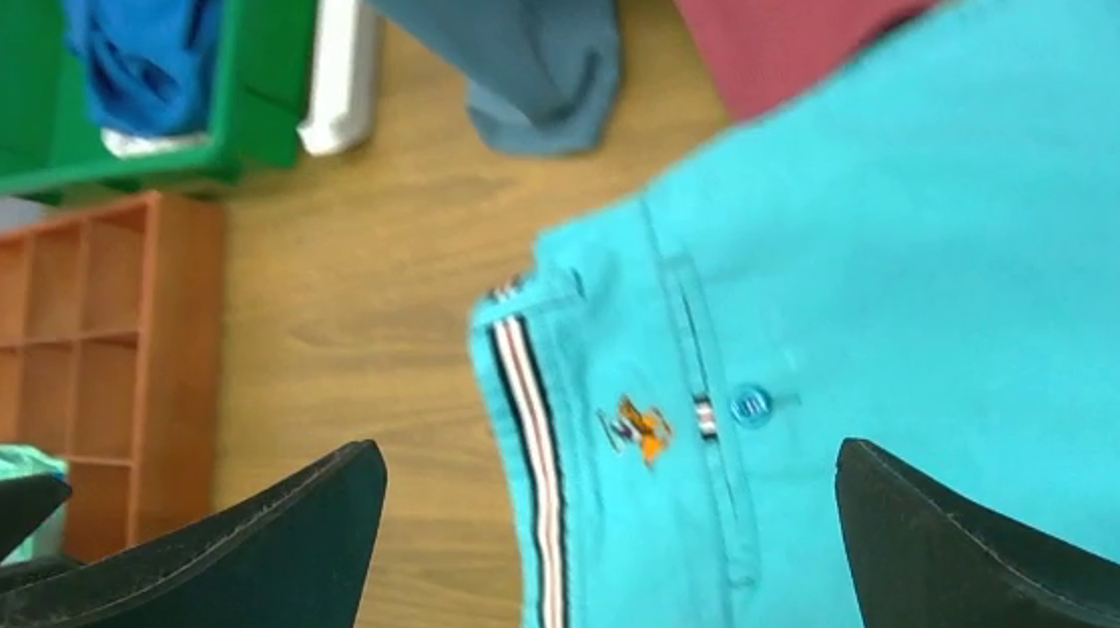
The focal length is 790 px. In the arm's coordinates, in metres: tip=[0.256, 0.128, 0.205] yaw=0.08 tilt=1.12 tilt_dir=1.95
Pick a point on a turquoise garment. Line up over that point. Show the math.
Turquoise garment: pixel (984, 257)
Going straight down, the gripper lands at: (851, 472)
Offset right in the picture ≈ 0.050 m
Offset up in the picture ≈ 0.070 m
Picture right, in the arm's axes = (cos(yaw), sin(yaw)) = (cos(0.08), sin(0.08)) = (0.997, 0.080)
Picture up, in the arm's axes = (-sin(yaw), cos(yaw)) = (-0.080, 0.997)
Move = offset right * picture right + offset up * picture up = 0.050 * (0.997, 0.080) + 0.070 * (-0.080, 0.997) = (0.044, 0.074) m
Target = tip + move = (0.256, 0.128) + (0.044, 0.074) = (0.300, 0.202) m
Length of the move = sqrt(0.044^2 + 0.074^2) = 0.086 m
Lined up before the move (within 0.02 m)? 0.086 >= 0.02, so no
